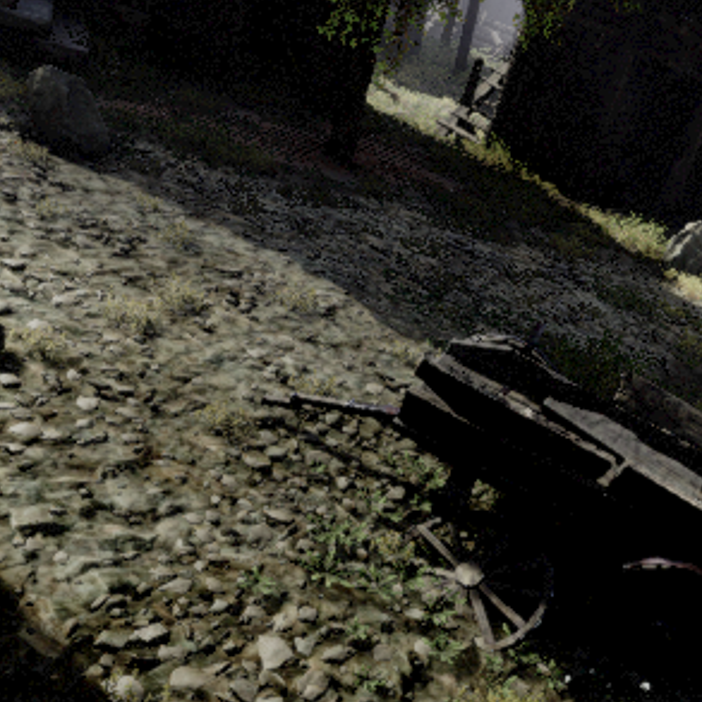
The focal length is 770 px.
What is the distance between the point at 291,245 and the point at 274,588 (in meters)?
6.52

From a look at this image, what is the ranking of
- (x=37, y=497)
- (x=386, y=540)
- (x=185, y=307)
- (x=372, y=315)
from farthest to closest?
(x=372, y=315) > (x=185, y=307) > (x=386, y=540) > (x=37, y=497)

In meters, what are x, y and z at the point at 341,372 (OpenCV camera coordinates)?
(-0.06, 0.25, 7.82)

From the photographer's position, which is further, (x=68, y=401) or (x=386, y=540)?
(x=68, y=401)

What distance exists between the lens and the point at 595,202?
2038cm

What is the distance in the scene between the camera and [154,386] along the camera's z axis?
21.7 feet

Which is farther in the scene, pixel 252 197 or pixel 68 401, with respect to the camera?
pixel 252 197

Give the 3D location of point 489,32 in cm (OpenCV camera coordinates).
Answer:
(951, -2067, 5308)

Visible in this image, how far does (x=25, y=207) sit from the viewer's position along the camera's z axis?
30.2ft

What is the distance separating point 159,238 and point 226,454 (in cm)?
414

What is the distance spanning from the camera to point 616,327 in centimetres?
1216

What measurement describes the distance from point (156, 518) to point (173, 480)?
1.46ft

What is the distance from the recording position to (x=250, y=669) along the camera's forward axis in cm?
417

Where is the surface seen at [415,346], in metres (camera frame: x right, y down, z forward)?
(0.78, -0.02, 9.00)

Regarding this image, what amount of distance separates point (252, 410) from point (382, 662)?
2.77 metres

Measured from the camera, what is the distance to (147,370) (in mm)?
6808

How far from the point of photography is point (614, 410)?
6387mm

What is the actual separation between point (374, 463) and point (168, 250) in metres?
4.07

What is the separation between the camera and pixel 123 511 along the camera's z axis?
5090 mm

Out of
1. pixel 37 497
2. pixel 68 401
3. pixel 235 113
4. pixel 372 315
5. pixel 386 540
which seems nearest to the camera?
pixel 37 497

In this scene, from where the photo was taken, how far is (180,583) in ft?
15.2

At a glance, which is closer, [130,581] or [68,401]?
[130,581]

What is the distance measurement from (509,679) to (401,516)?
169 cm
